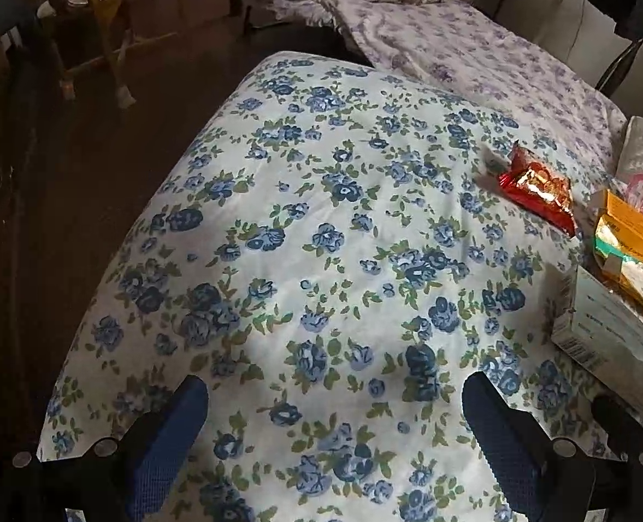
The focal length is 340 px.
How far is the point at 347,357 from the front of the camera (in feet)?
0.43

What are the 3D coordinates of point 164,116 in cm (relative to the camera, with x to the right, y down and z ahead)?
(-51.6, -48.2, 95.2)

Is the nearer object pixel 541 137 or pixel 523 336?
pixel 523 336

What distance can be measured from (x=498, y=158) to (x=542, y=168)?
0.04 m

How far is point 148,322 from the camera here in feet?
0.43

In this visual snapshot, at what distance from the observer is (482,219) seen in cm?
17.3

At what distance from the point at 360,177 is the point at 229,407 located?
0.13 m

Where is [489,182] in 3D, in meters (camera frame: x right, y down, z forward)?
(0.105, -0.051, 0.189)

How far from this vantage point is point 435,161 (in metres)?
0.19

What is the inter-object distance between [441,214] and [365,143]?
0.206 feet

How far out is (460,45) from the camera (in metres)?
0.76

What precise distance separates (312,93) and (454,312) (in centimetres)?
16.7

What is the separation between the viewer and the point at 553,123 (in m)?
0.52

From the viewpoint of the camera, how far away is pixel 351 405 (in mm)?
122

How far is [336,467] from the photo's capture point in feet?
0.36

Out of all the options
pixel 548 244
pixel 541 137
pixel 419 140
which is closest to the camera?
pixel 548 244

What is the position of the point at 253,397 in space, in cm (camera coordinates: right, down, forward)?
(-2.7, 5.3, 12.1)

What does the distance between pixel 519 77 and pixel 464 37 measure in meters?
0.25

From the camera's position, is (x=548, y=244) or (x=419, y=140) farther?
(x=419, y=140)

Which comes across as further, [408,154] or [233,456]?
[408,154]

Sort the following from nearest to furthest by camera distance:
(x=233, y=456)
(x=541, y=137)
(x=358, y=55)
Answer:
1. (x=233, y=456)
2. (x=541, y=137)
3. (x=358, y=55)

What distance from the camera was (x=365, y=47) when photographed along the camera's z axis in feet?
2.17

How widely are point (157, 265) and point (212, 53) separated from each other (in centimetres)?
139.3
